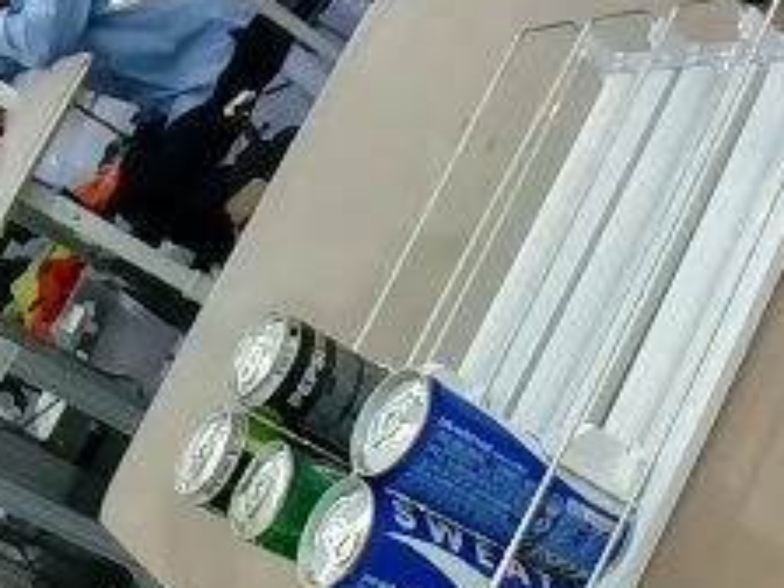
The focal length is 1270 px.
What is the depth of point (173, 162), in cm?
287.6
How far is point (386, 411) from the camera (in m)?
0.559
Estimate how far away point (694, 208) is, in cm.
67.3
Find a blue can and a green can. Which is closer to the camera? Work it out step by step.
Blue can: at (428, 442), depth ≈ 53.1 cm
Green can: at (281, 484), depth ≈ 60.4 cm
Depths: 53.1 < 60.4
Closer: blue can
